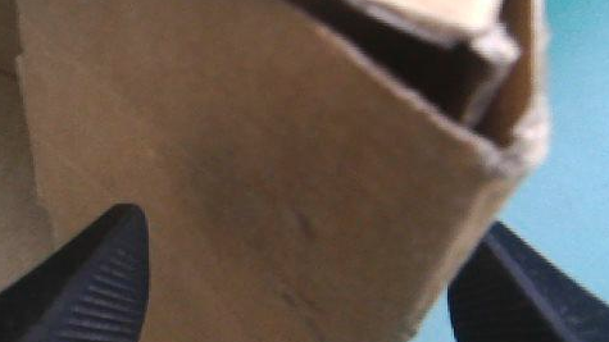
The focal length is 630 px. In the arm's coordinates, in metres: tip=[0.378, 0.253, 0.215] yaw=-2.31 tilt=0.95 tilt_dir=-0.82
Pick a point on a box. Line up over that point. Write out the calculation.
Box: at (276, 9)
Going straight down, the gripper lands at: (300, 251)
Offset right in the picture ≈ -0.011 m
Offset up in the picture ≈ 0.015 m
Picture right, in the arm's axes = (cos(yaw), sin(yaw)) = (cos(-2.31), sin(-2.31)) = (-0.674, -0.739)
Picture up, in the arm's axes = (-sin(yaw), cos(yaw)) = (0.739, -0.674)
Move = offset right × picture right + offset up × picture up = -0.011 × (-0.674, -0.739) + 0.015 × (0.739, -0.674) = (0.018, -0.002) m
Goal = tip + move = (0.378, 0.253) + (0.018, -0.002) = (0.396, 0.251) m
Distance to move = √(0.018² + (-0.002)²) = 0.018 m
Lined up before the move (within 0.02 m)? 0.018 < 0.02, so yes
